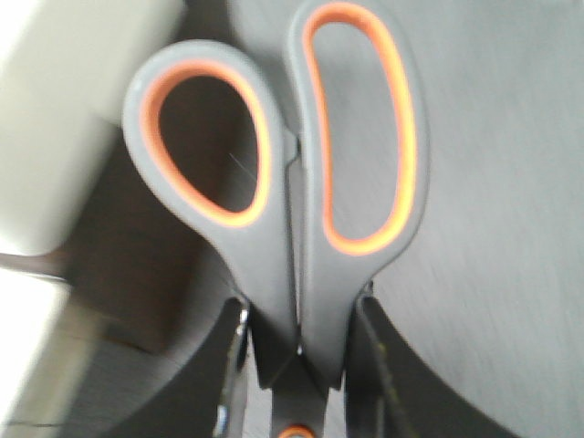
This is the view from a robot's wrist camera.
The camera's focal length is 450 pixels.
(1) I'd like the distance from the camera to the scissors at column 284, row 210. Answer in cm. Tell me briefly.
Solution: 10.4 centimeters.
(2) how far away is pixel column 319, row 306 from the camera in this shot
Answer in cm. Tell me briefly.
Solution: Around 10.7 centimeters.
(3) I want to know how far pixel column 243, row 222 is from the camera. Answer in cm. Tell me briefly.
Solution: Approximately 10.2 centimeters.
